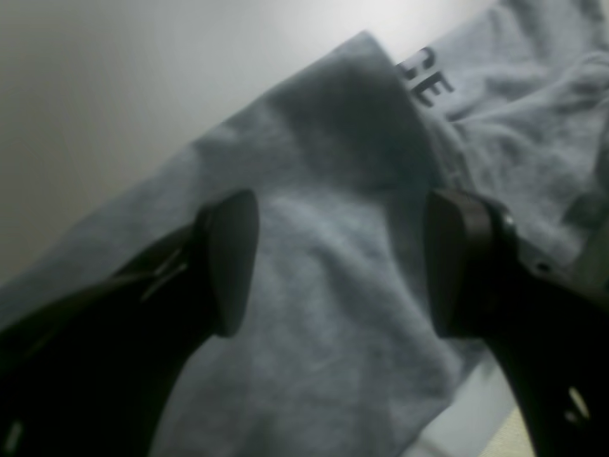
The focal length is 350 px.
[request] Tell me the distance from the viewpoint to the spot at pixel (x=269, y=138). Roughly is fine.
[reply] ~19 cm
[request] What's the depth of the letters at (x=426, y=83) in this frame? Roughly is fine.
[reply] ~24 cm
[request] Which one's nearer, the spot at pixel (x=259, y=99) or the spot at pixel (x=607, y=142)?
[reply] the spot at pixel (x=259, y=99)
[request] Judging from the image, how far is the spot at pixel (x=136, y=61) from the letters at (x=426, y=83)? Roughly is fine.
[reply] ~19 cm
[request] Say the depth of the spot at pixel (x=136, y=61). Roughly is fine.
[reply] ~21 cm
[request] what is distance of the spot at pixel (x=112, y=162) to the camera
Roughly is fine.
[reply] ~19 cm
[request] Please tell me the depth of the spot at pixel (x=390, y=341) as seen from the camera. Roughly is fine.
[reply] ~19 cm
